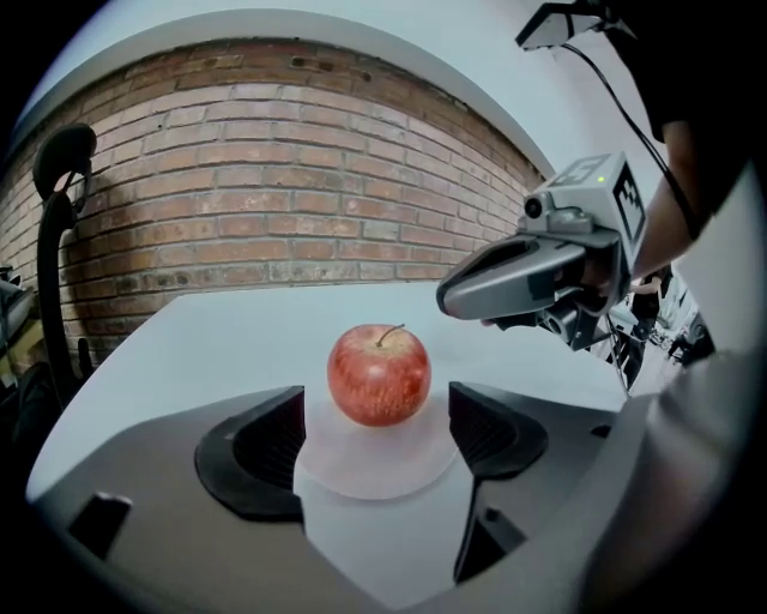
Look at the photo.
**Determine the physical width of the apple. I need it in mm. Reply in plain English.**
The width across the apple works out to 70 millimetres.

